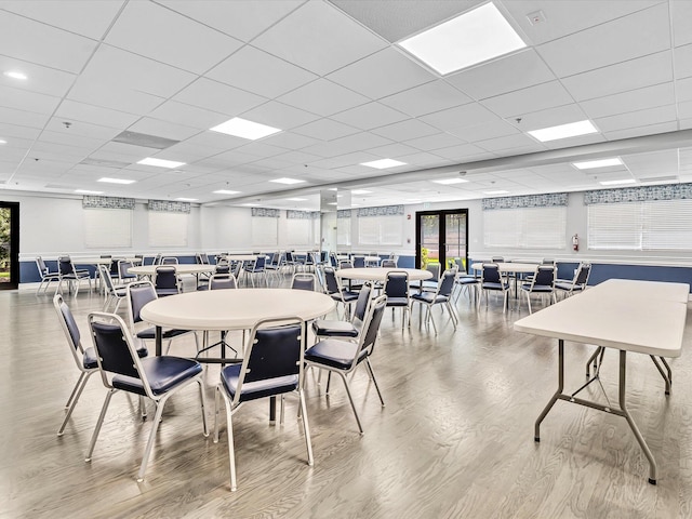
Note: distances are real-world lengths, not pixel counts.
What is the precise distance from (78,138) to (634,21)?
5820 mm

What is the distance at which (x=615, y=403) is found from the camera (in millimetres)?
2783

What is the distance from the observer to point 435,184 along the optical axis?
8.32 meters

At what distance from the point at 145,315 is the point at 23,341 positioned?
11.6 feet

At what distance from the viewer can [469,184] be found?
8312 millimetres

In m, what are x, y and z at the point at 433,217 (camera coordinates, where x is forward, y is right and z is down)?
(12.55, 2.95, -1.41)

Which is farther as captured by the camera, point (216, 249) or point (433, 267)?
point (216, 249)

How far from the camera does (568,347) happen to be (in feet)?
14.2

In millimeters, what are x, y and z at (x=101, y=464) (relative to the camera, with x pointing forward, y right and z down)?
(1979, -1309, 1095)

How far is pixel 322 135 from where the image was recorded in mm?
4684

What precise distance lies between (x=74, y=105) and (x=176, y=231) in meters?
9.49

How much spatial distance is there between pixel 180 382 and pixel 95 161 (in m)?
5.76

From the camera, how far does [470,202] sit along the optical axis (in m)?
11.5

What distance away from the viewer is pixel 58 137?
4.77 m

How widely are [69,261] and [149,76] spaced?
6683mm

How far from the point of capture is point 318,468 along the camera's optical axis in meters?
1.96

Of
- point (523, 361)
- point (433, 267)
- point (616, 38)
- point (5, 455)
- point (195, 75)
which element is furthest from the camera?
point (433, 267)

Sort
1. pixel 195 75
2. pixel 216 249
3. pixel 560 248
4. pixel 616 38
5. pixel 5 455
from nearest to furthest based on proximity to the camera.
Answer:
1. pixel 5 455
2. pixel 616 38
3. pixel 195 75
4. pixel 560 248
5. pixel 216 249

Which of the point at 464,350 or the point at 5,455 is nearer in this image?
the point at 5,455

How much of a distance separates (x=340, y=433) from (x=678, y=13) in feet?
10.5

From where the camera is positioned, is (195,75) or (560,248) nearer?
(195,75)

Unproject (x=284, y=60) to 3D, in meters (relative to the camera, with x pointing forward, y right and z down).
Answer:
(2.72, -0.45, -1.47)

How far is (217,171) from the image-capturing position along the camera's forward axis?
703 cm
